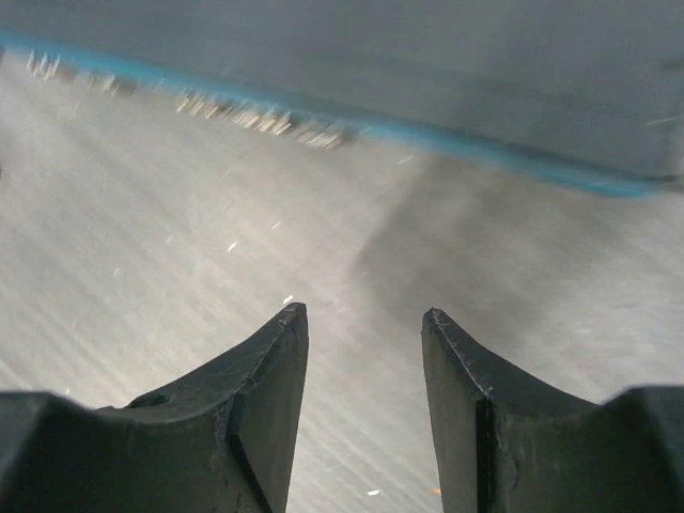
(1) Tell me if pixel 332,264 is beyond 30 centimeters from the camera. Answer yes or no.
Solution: no
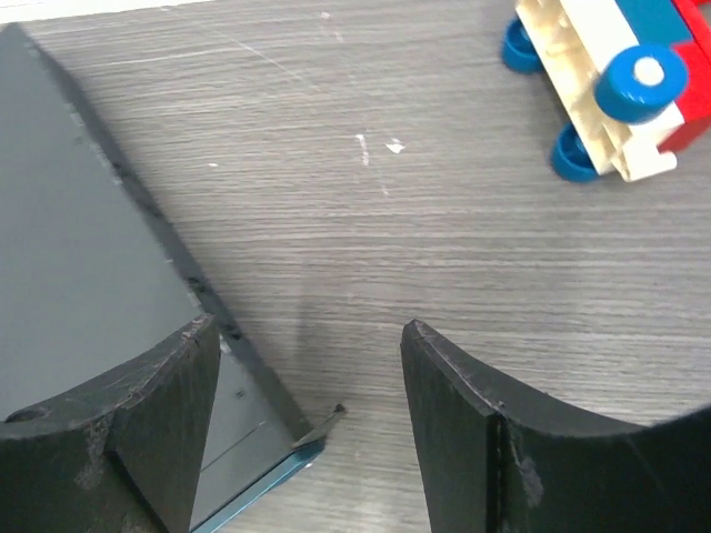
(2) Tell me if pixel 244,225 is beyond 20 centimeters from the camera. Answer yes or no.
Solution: yes
